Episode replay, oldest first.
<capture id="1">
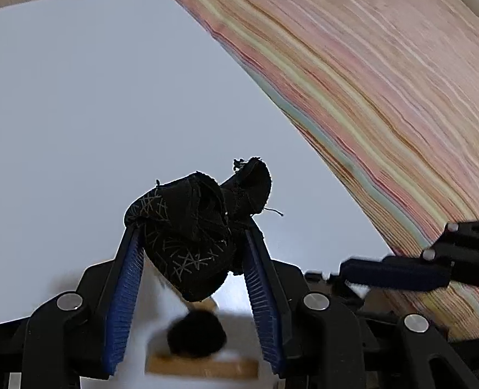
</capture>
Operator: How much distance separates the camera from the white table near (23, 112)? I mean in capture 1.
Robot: 0.197 meters
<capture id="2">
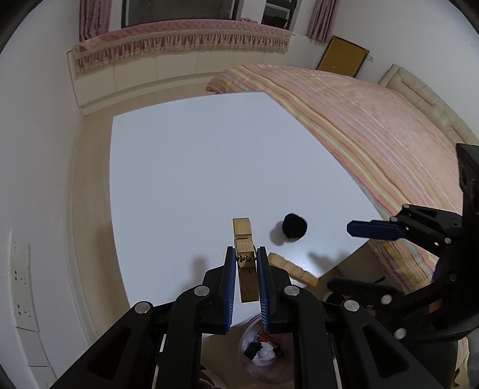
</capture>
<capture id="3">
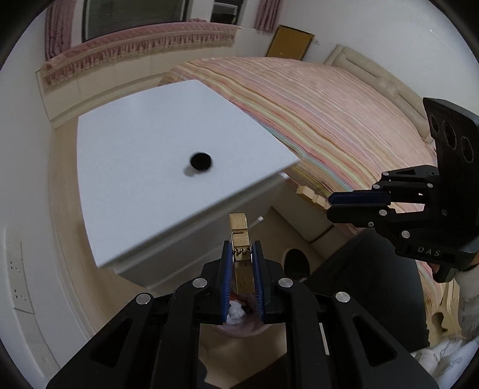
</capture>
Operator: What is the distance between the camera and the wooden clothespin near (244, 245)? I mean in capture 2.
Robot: 0.122 meters
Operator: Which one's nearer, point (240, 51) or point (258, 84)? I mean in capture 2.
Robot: point (258, 84)
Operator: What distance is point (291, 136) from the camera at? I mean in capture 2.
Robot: 0.323 meters
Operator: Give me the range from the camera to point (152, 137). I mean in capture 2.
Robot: 0.271 meters
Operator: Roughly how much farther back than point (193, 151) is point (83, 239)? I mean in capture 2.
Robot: 0.331 meters
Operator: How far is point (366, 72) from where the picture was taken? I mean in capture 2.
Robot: 1.815 meters
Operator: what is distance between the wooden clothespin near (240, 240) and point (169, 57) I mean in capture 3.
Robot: 1.866 meters
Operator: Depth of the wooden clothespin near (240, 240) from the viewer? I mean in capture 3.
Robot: 0.125 meters
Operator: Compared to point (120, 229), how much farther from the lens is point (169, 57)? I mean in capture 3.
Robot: 1.029 meters
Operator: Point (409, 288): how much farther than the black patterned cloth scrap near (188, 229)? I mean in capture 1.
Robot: 0.037 meters
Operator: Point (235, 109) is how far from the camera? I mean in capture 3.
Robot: 0.368 meters
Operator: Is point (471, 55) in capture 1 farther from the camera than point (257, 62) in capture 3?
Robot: yes
